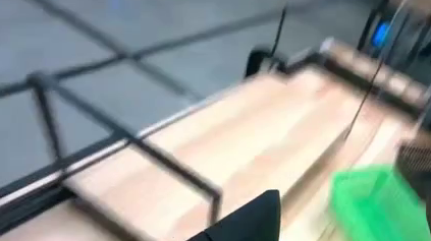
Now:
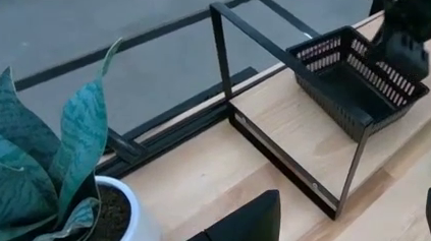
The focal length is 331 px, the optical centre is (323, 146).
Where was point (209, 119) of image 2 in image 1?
[40, 203]
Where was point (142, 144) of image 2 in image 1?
out of view
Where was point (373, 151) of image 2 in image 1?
hidden
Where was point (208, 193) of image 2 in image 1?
out of view
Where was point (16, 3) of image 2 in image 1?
out of view
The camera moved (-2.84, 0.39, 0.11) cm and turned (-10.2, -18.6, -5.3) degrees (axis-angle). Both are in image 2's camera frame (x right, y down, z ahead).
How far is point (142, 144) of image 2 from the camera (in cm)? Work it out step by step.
In image 1: out of view, so can't triangulate
Depth by eye ≈ 40.6 cm
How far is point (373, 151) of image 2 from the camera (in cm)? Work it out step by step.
In image 1: hidden, so can't triangulate
Depth by eye ≈ 41.1 cm
